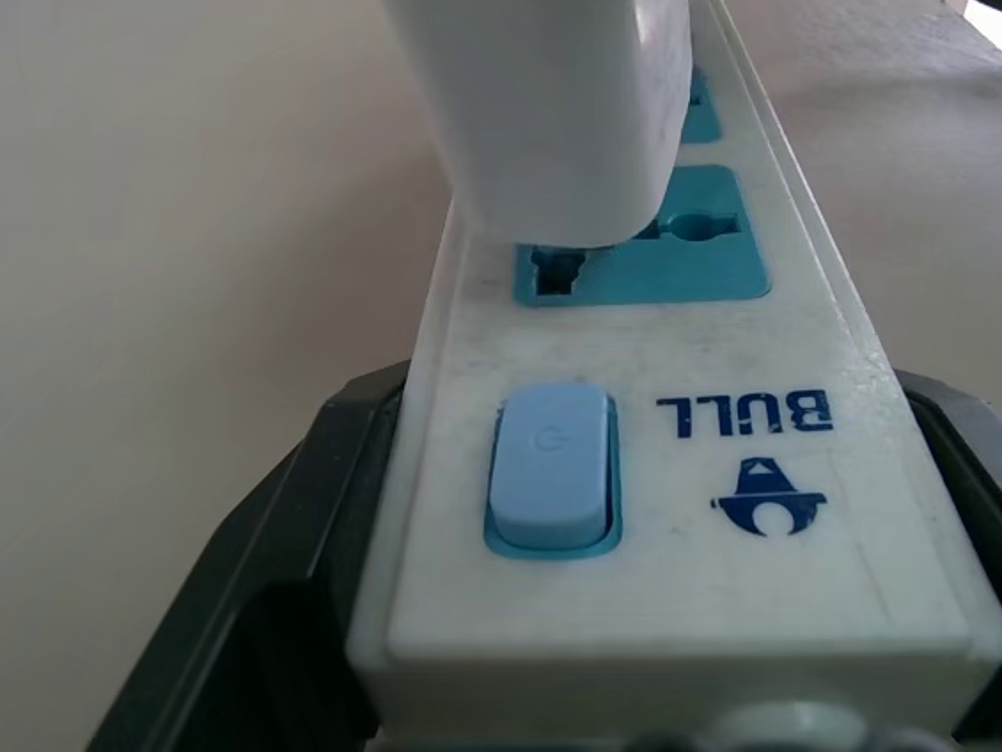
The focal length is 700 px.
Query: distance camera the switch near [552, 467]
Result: 2.6 in
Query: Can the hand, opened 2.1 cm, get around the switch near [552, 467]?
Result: yes
